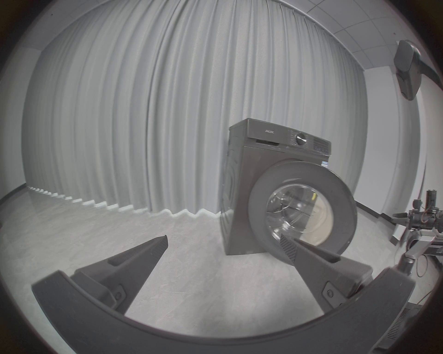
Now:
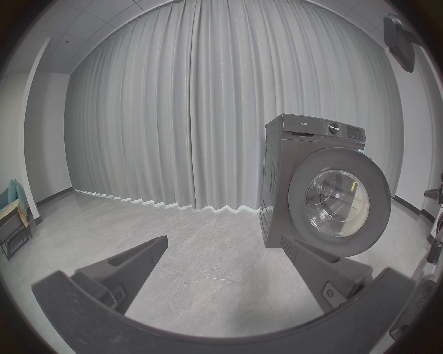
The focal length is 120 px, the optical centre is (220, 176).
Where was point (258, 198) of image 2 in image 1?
[218, 203]
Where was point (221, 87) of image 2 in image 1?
[189, 81]
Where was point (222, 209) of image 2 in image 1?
[180, 213]
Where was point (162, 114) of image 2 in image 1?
[119, 104]
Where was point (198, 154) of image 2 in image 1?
[154, 153]
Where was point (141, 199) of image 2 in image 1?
[93, 200]
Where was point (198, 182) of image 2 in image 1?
[154, 184]
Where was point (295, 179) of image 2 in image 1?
[256, 189]
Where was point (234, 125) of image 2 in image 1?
[197, 124]
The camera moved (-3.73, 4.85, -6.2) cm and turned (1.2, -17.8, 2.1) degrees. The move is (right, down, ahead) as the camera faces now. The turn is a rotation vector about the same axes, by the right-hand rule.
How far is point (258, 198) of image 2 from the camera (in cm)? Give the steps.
Same point in image 1: (218, 203)
Lens distortion: small
Corrected for the turn = (218, 203) rotated by (-1.2, 17.8, -2.1) degrees = (258, 206)
Disparity in y = 206 − 198 = 8 px, too small to triangulate
Depth by eye ≈ 113.4 cm
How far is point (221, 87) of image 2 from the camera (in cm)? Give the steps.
Same point in image 1: (189, 81)
Lens distortion: too large to triangulate
Depth by eye ≈ 93.1 cm
